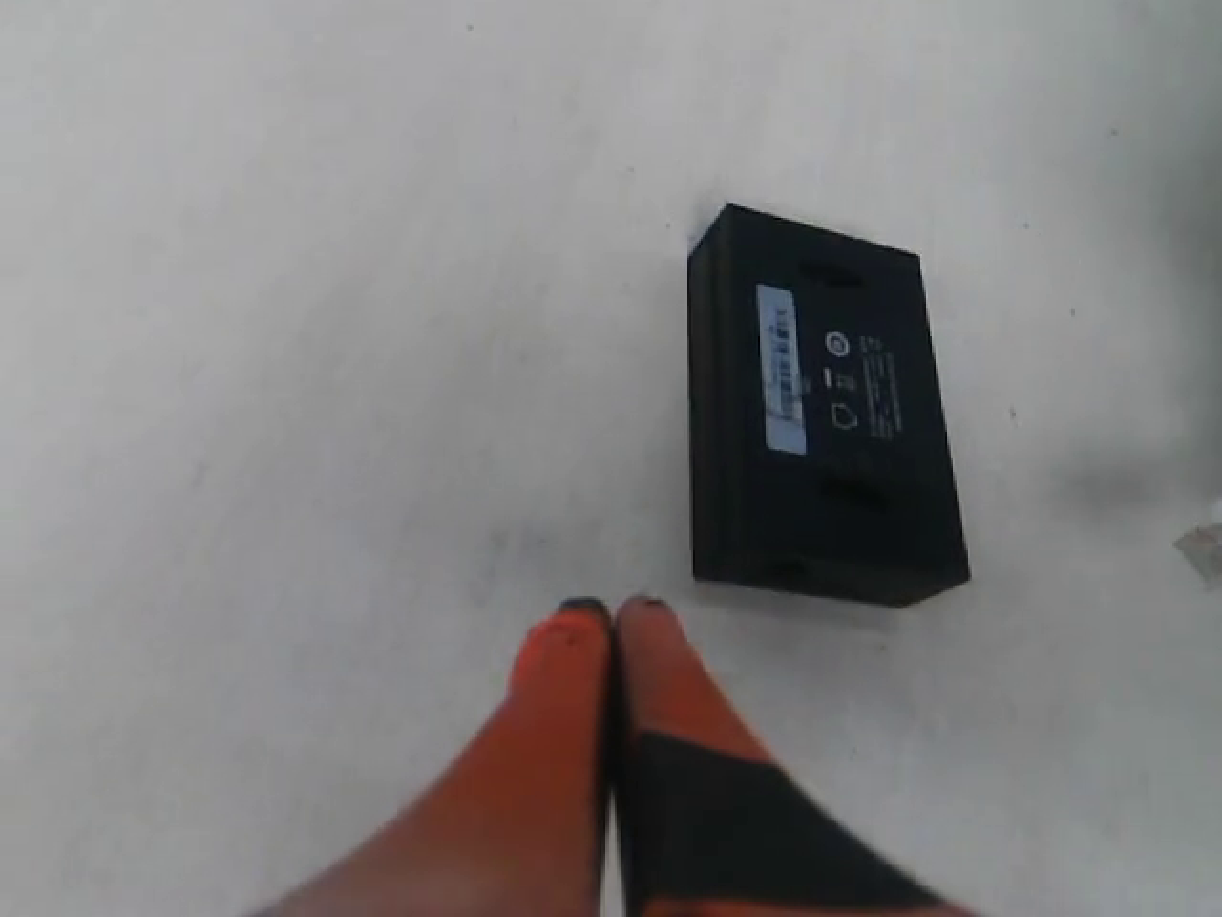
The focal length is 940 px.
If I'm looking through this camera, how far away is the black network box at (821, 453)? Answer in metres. 0.192 metres
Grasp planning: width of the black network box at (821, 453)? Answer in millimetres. 55 millimetres
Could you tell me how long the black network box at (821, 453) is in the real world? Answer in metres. 0.085 metres
